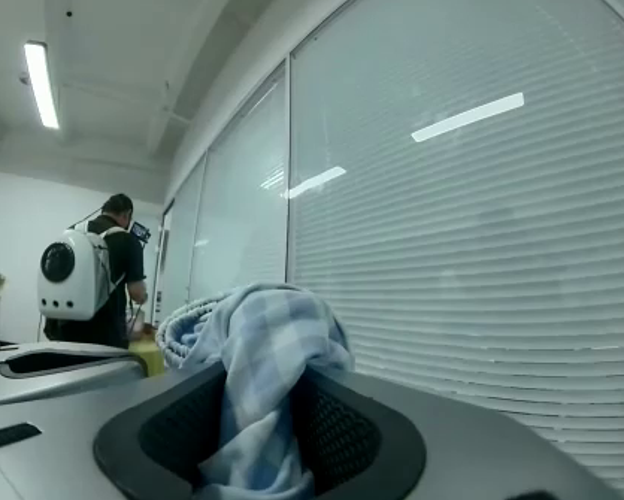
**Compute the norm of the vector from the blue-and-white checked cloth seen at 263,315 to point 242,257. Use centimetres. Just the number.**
90.6

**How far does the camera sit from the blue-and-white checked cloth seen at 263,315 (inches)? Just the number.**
3.9

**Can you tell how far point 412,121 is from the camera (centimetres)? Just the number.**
50.7

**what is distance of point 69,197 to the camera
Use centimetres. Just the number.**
195.4

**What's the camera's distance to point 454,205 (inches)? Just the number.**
16.9

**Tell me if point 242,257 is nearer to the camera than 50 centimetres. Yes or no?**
No.

